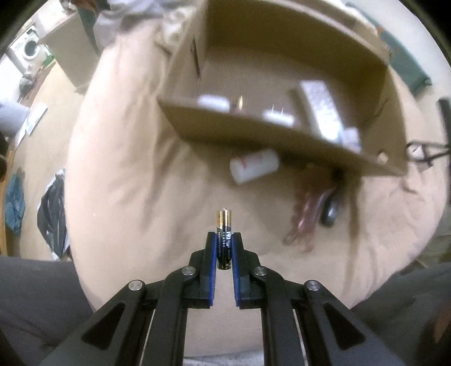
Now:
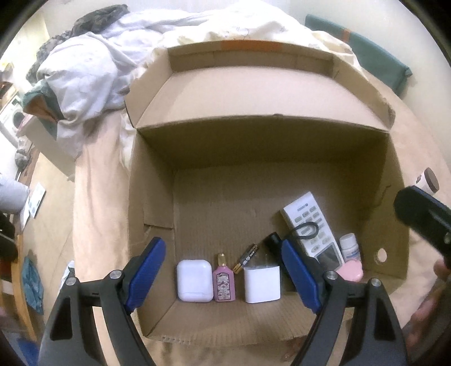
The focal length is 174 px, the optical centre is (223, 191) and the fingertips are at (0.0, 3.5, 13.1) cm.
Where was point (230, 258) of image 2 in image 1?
[248, 108]
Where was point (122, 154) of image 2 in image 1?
[163, 35]
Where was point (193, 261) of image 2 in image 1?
[214, 98]
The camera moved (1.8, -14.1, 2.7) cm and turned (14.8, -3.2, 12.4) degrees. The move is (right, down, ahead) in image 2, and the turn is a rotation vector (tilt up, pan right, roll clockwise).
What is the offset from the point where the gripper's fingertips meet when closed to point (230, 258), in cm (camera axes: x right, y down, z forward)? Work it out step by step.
In image 1: (248, 108)
Lens distortion: too large to triangulate
Depth ≈ 20.4 cm
Right of the camera ≈ 0.8 cm
Down from the camera ≈ 8.2 cm
Offset = (right, down, depth) − fingertips = (0.8, 8.2, 20.4) − (0.0, 3.5, 13.1) = (0.8, 4.7, 7.3) cm
Is that point where the fingertips would close? no
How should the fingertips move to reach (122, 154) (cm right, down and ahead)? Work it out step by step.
In image 1: (163, 35)
Lens distortion: too large to triangulate
Depth ≈ 26.0 cm
Right of the camera ≈ -17.5 cm
Down from the camera ≈ -6.4 cm
Offset = (right, down, depth) − fingertips = (-17.5, -6.4, 26.0) − (0.0, 3.5, 13.1) = (-17.5, -9.9, 12.9) cm
Is that point where the fingertips would close? no
